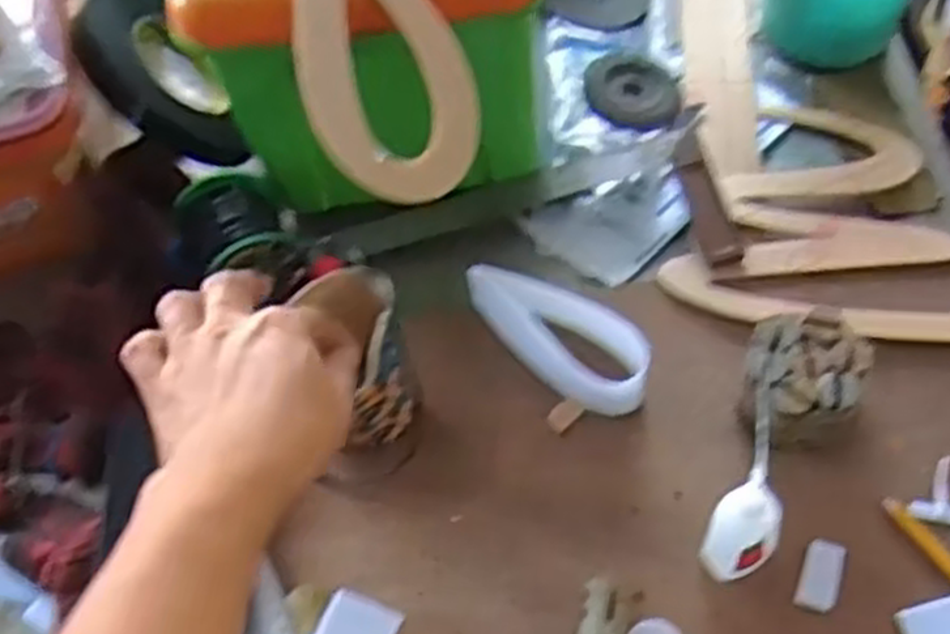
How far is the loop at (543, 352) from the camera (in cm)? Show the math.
Edge pixels: (466, 280), (646, 383)
Actual span ≈ 12.9 cm
Apparent span = √((646 - 466)² + (383 - 280)²) = 207 px
Focal length ≈ 1010 px
Depth = focal length × actual span / apparent span = 1010 × 12.9 / 207 = 62.9 cm
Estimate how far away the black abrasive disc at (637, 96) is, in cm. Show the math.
Edge pixels: (584, 92), (680, 92)
Actual span ≈ 7.2 cm
Apparent span = 680 - 584 = 96 px
Depth = focal length × actual span / apparent span = 1010 × 7.2 / 96 = 75.8 cm
